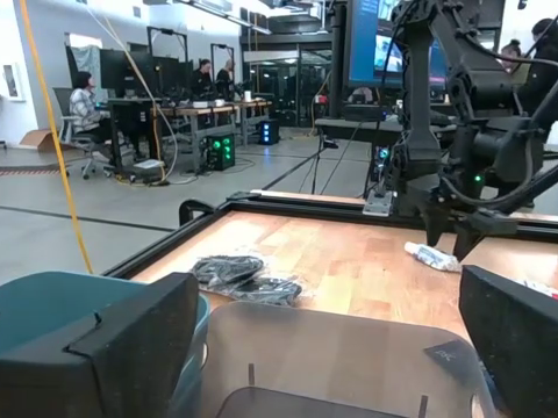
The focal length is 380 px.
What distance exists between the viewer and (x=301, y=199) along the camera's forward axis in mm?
852

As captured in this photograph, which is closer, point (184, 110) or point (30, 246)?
point (30, 246)

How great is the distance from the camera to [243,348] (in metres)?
0.321

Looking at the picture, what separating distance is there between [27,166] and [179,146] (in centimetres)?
209.2

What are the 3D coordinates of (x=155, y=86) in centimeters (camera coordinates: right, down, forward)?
(-145.8, -144.8, 450.1)

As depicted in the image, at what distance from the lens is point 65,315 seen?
0.374 m

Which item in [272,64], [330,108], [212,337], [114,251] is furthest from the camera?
[272,64]

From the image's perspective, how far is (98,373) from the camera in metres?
0.061

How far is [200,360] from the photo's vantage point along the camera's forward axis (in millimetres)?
287

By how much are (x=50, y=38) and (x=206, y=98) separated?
7.031 feet

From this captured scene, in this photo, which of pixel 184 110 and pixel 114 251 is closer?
pixel 114 251

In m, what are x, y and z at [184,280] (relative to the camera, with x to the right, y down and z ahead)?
(-0.023, 0.018, 0.094)

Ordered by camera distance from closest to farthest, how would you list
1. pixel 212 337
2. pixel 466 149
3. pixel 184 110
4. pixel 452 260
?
pixel 212 337, pixel 466 149, pixel 452 260, pixel 184 110

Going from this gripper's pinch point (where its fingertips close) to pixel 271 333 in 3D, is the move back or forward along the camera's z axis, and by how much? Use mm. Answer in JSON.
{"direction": "forward", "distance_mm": 203}

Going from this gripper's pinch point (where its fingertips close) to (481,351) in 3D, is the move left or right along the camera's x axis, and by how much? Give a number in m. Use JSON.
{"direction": "right", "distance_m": 0.037}

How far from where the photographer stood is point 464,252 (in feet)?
1.793

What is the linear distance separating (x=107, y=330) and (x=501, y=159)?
0.491 metres

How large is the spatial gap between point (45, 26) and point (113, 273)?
589.8 centimetres

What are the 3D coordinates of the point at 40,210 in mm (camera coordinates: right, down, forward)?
(-2161, 17, 3464)

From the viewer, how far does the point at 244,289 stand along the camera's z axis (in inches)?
18.19

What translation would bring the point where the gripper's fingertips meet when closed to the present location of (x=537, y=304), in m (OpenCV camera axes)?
(0.040, 0.000, -0.032)

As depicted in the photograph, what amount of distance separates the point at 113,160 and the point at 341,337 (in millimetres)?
4778

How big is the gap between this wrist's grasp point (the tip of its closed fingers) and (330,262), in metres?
0.465

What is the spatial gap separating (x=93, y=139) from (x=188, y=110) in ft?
3.840

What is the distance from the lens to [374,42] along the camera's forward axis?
1.208 meters

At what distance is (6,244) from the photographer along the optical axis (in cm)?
274.2

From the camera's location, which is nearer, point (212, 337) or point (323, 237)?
point (212, 337)
